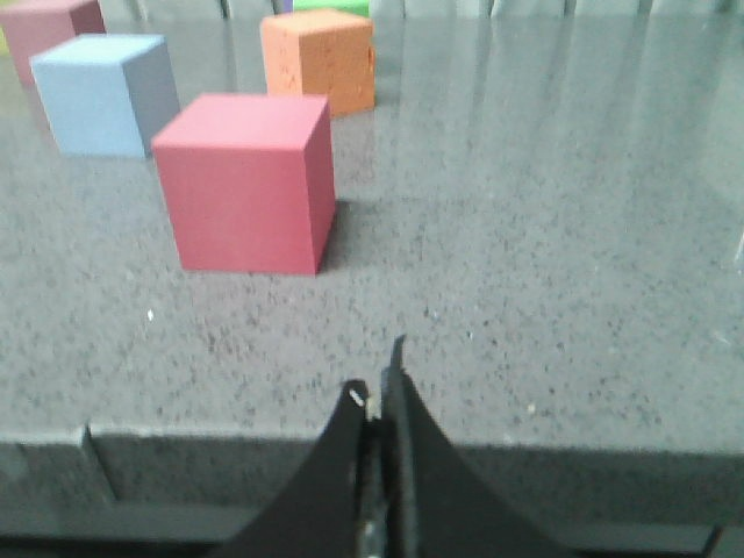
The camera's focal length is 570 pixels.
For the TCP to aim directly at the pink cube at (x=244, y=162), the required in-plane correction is 0.053 metres to the left and 0.029 metres up.
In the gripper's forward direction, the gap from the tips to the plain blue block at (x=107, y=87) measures 0.265 metres.
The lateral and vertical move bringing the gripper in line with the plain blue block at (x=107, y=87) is 0.163 metres to the left and 0.049 metres up.
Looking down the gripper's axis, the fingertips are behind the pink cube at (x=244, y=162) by 0.130 metres.
